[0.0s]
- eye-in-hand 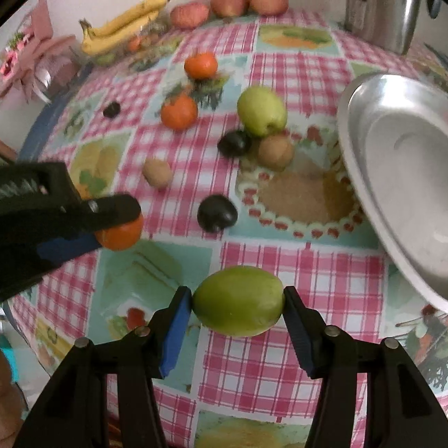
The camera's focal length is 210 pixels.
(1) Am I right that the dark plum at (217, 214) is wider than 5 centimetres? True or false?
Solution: false
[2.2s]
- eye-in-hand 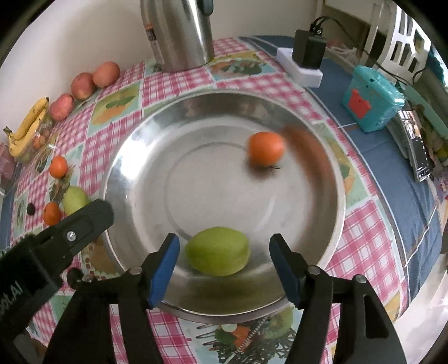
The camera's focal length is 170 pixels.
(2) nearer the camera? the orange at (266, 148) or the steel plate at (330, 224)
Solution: the steel plate
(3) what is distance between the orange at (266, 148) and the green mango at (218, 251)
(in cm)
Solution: 10.0 centimetres
